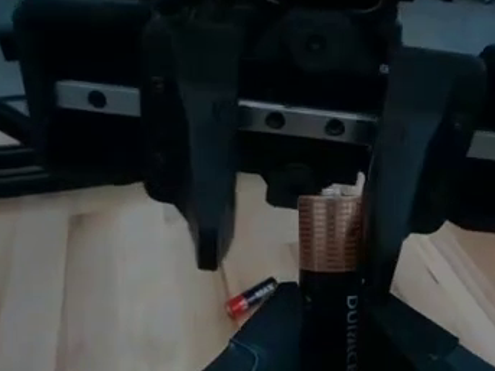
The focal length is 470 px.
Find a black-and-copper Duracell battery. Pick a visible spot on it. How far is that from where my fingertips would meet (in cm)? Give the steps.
Where the fingertips would meet: at (325, 303), depth ≈ 10.9 cm
Black-and-copper Duracell battery: at (331, 211), depth ≈ 9.4 cm
Ahead = object depth - fingertip depth = 9.4 - 10.9 = -1.5 cm
Right of the fingertips ≈ 0.0 cm
Down from the fingertips ≈ -2.1 cm
Distance = √(ahead² + right² + down²) = √((-1.5)² + 0.0² + (-2.1)²) = 2.6 cm
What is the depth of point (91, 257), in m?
0.424
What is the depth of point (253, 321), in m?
0.084
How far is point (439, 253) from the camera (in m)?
0.451
